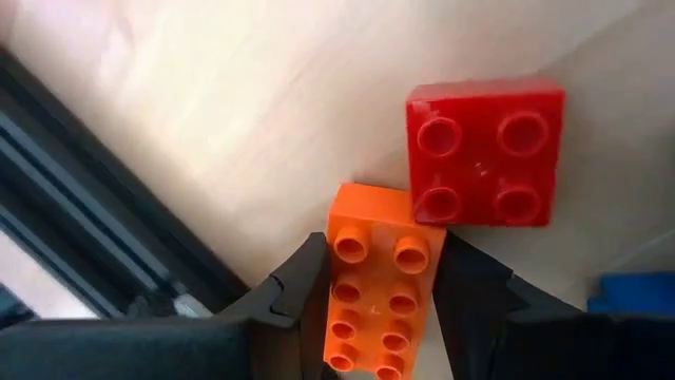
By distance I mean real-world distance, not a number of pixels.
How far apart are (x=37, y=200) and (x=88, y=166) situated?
3.7 centimetres

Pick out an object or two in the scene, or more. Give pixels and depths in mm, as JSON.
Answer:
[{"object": "red square block", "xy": [485, 153], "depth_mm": 74}, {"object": "orange two-by-four block", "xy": [377, 285], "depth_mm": 96}]

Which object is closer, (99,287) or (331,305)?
(331,305)

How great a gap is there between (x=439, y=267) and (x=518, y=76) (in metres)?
0.052

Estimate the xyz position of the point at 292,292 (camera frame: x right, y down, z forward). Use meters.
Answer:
(-0.009, 0.020, 0.068)

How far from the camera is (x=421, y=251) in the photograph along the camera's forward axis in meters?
0.085

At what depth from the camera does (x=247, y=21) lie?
0.331ft

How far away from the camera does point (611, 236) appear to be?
9.4cm

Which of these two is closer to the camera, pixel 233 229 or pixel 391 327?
pixel 391 327

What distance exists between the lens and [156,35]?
11.2cm

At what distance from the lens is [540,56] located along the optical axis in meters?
0.082

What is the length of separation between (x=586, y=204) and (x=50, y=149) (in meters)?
0.186

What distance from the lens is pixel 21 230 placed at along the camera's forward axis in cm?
15.9

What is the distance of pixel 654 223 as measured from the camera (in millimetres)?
89

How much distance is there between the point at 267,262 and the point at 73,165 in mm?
87

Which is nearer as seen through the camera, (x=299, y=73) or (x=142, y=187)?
(x=299, y=73)

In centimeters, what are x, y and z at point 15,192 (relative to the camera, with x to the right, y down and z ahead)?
(-14.9, 0.0, 15.5)

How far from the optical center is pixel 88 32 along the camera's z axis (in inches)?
4.75
